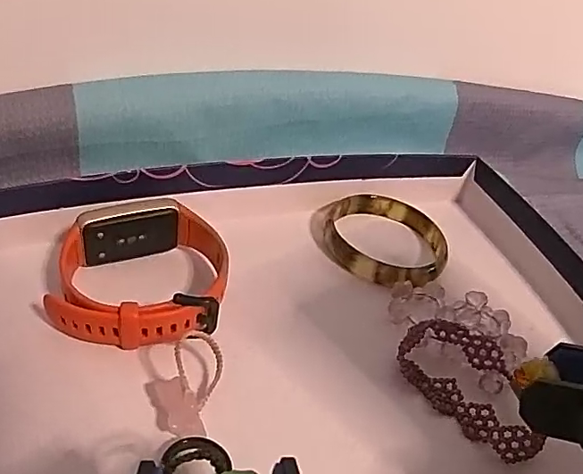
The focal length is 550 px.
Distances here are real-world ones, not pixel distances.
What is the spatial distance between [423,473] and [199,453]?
0.076 meters

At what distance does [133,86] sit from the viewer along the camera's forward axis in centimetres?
28.3

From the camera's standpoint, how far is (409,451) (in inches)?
6.93

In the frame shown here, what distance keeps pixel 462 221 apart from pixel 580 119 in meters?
0.242

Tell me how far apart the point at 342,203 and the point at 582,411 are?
0.161 metres

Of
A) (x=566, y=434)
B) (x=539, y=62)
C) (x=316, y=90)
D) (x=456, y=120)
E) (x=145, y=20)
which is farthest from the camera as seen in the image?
(x=539, y=62)

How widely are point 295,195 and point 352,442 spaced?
13.0 cm

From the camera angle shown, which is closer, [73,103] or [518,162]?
[73,103]

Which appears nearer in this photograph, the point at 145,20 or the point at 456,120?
the point at 145,20

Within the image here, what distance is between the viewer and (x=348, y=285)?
238 mm

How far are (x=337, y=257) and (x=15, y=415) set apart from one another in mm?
152

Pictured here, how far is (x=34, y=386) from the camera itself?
6.57 inches

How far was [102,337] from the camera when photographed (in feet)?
0.604

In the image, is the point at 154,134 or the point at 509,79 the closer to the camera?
the point at 154,134

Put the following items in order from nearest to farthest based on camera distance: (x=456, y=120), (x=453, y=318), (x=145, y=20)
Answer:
(x=453, y=318) < (x=145, y=20) < (x=456, y=120)

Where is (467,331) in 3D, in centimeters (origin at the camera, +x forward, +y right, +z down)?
(20.5, 7.0, 3.5)

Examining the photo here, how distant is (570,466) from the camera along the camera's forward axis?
0.182 m

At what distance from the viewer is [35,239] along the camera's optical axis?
0.723ft

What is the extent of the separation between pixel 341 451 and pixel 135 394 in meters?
0.072

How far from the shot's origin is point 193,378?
0.599 ft

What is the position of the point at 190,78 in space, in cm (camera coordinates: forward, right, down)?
(29.9, -5.4, -9.1)

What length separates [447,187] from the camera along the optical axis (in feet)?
1.009

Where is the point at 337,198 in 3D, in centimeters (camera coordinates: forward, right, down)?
(27.8, 2.3, -2.0)
